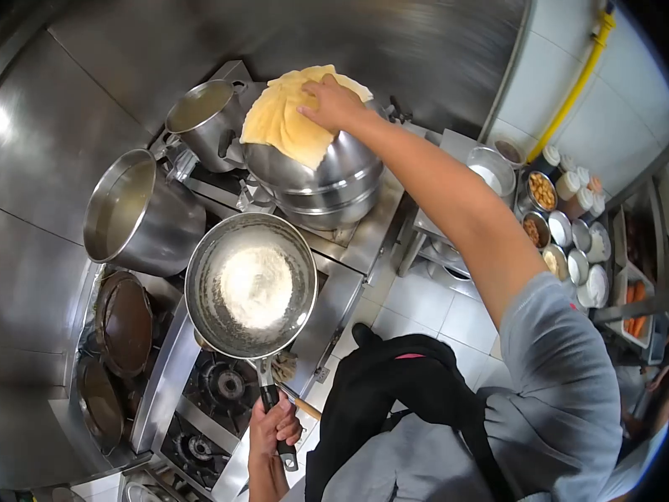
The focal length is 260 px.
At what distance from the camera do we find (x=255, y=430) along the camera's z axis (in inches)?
12.74

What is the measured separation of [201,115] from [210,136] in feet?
0.273

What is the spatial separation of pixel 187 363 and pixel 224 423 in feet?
0.885

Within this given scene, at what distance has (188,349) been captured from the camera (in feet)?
2.570

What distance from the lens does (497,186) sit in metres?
0.727

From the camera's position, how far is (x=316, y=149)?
51.4 centimetres

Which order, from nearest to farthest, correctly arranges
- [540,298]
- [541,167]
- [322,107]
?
1. [540,298]
2. [322,107]
3. [541,167]

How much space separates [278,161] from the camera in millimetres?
615

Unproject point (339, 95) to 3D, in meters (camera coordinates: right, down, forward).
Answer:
(0.015, -0.272, 0.392)

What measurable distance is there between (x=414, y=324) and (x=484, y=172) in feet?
2.936

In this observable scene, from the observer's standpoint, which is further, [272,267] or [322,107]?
[272,267]

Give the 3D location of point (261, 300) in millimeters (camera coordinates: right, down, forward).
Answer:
(-144, 99, 493)

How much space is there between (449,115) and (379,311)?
3.522 ft

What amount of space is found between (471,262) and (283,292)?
1.154 feet

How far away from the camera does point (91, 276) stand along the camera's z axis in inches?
26.57

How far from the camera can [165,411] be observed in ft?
2.410

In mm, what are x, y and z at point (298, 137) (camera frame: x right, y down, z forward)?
(-74, -241, 508)

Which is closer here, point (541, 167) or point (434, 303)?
point (541, 167)

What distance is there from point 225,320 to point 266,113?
1.533ft

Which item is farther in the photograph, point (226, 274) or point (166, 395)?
point (166, 395)

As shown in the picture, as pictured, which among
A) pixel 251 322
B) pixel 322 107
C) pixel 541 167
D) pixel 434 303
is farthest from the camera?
pixel 434 303

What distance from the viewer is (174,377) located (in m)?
0.756

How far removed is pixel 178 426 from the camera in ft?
2.351
